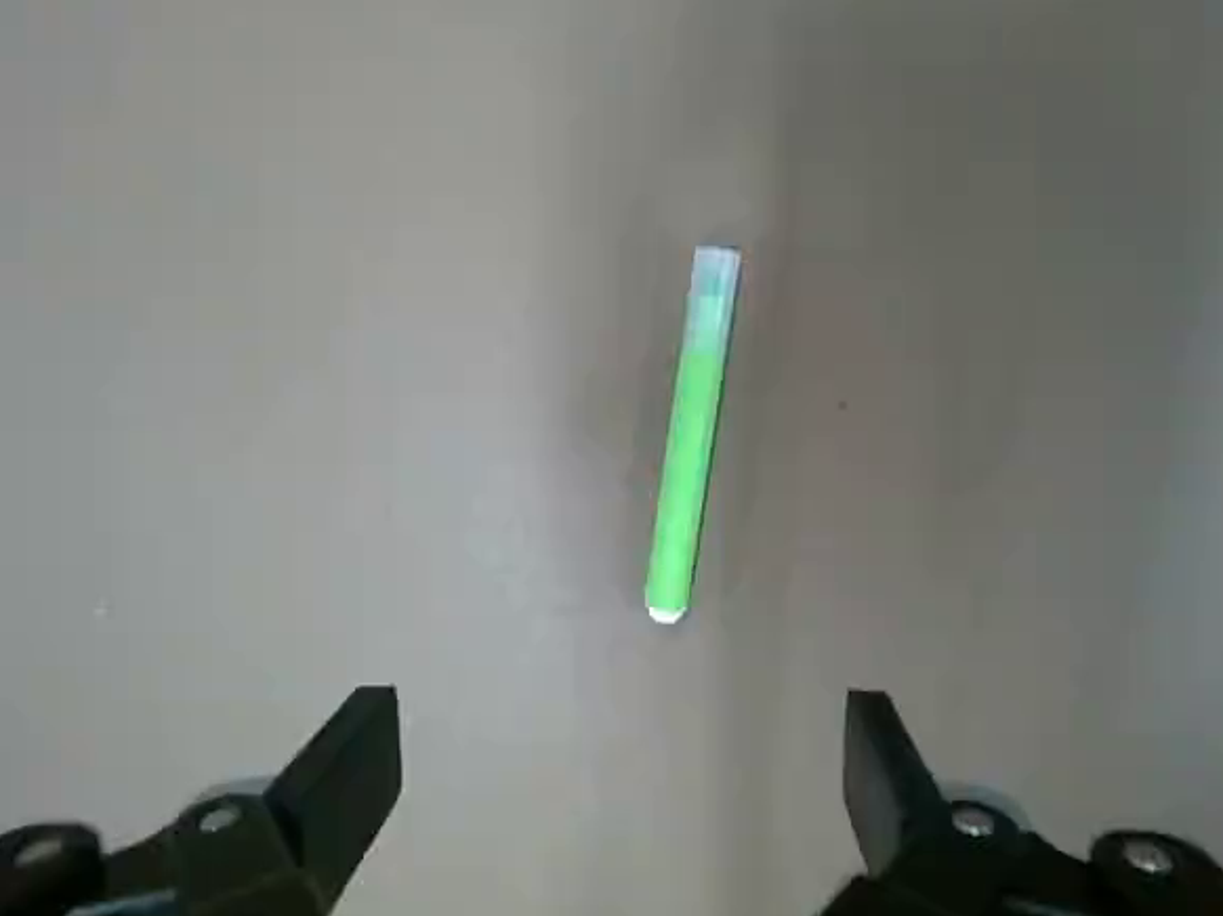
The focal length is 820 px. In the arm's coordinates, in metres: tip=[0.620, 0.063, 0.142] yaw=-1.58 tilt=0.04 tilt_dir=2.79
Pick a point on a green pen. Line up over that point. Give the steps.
Green pen: pixel (690, 438)
Going straight down, the gripper lands at: (658, 523)
Error right in the picture: about 0.012 m
Error up in the picture: about 0.031 m
Picture right, in the arm's axes = (cos(yaw), sin(yaw)) = (cos(-1.58), sin(-1.58)) = (-0.009, -1.000)
Picture up, in the arm's axes = (-sin(yaw), cos(yaw)) = (1.000, -0.009)
Move = error right * picture right + error up * picture up = 0.012 * (-0.009, -1.000) + 0.031 * (1.000, -0.009) = (0.031, -0.012) m
Target = tip + move = (0.620, 0.063) + (0.031, -0.012) = (0.651, 0.051) m
Distance to move = sqrt(0.031^2 + (-0.012)^2) = 0.033 m
Already lined up (within 0.02 m)? 0.033 >= 0.02, so no
